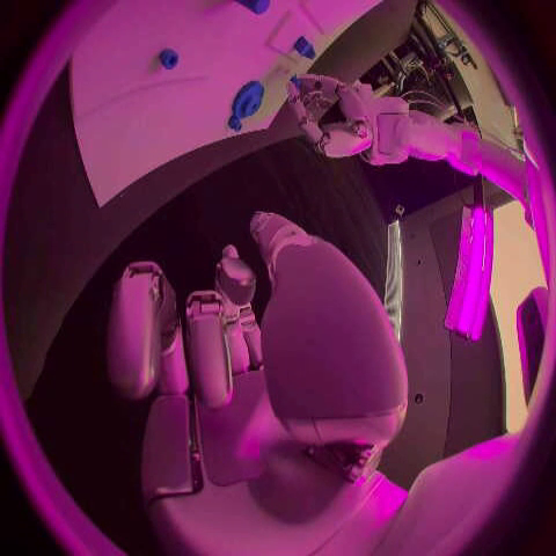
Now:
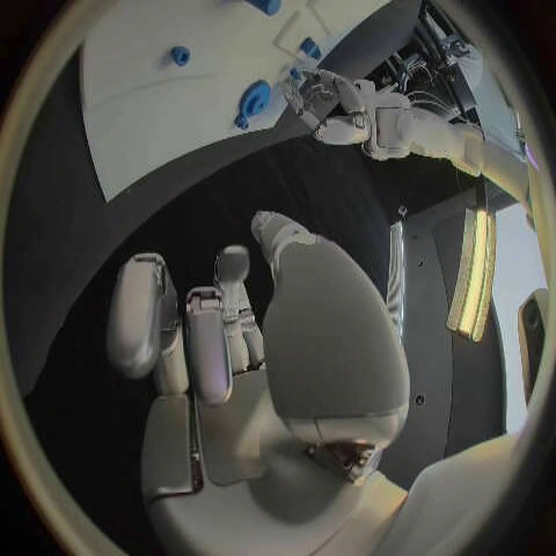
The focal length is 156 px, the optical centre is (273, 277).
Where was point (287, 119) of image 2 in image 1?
[282, 120]
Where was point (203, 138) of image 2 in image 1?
[196, 140]
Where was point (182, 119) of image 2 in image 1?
[175, 122]
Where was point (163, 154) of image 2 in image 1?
[157, 157]
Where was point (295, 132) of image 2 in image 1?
[290, 133]
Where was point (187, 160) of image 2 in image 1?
[181, 162]
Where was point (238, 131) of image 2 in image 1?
[231, 132]
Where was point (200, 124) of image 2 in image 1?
[193, 127]
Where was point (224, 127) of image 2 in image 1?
[217, 129]
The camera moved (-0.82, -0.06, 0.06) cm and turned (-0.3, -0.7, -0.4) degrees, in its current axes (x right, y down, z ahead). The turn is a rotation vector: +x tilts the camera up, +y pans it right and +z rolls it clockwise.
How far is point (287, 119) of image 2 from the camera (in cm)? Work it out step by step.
In image 1: (282, 120)
Lens distortion: small
Corrected for the turn = (282, 120) rotated by (0.3, 0.7, 0.4) degrees = (285, 118)
Shift in x = 285 − 287 = -2 px, too small to triangulate
Depth ≈ 37.3 cm
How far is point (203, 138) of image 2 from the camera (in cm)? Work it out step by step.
In image 1: (196, 140)
Lens distortion: too large to triangulate
Depth ≈ 19.4 cm
